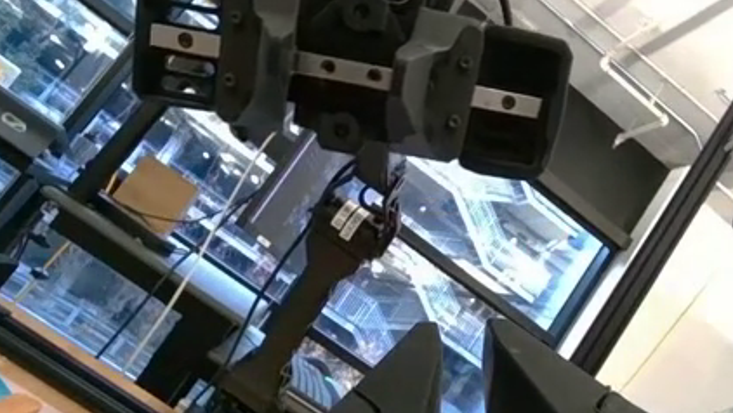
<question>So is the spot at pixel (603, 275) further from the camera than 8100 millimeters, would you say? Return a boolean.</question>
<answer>false</answer>
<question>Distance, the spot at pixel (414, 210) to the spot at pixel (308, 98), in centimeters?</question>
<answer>~317.1 centimeters</answer>
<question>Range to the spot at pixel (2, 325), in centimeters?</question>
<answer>~73.0 centimeters</answer>
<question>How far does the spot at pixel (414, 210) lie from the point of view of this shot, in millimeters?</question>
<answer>~3414 millimeters</answer>
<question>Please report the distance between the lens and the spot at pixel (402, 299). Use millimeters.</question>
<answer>~3391 millimeters</answer>
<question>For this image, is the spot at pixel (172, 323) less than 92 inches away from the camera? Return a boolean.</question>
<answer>true</answer>
